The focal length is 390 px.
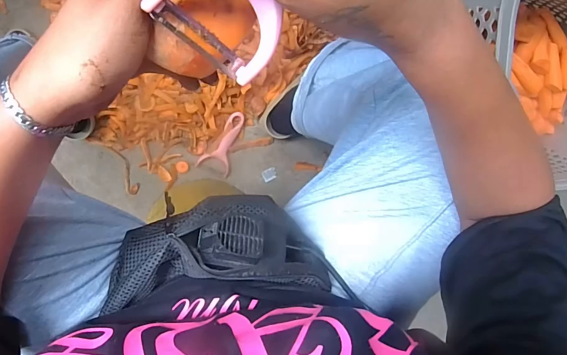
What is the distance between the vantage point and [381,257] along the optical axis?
1.198ft

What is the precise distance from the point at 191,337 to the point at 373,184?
0.234m

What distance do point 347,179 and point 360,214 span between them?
0.044 metres

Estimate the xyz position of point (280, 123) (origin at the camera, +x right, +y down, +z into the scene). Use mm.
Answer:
(-5, -101, 724)

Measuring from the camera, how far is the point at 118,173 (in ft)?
2.336

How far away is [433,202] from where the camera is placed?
34.4 centimetres

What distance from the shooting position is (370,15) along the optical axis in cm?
15.2

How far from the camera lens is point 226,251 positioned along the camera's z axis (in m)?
0.309

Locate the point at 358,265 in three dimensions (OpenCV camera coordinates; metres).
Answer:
(0.077, 0.085, 0.373)

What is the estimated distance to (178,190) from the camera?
0.758 m

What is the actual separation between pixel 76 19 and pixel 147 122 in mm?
560

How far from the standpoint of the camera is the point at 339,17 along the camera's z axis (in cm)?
15.3

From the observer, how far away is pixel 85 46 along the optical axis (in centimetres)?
14.2

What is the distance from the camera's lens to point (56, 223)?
295mm

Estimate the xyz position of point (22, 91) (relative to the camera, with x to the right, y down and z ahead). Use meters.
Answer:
(-0.117, -0.040, 0.143)
